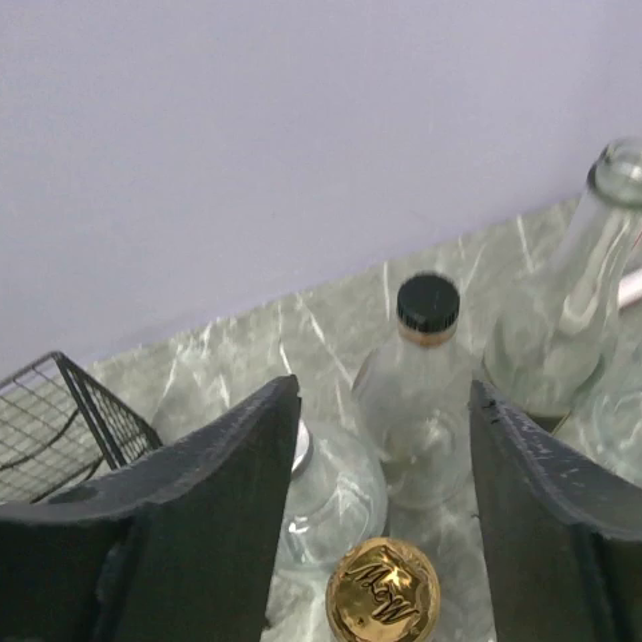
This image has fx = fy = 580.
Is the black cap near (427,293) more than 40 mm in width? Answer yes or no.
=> No
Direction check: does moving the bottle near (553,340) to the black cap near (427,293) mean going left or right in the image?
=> Left
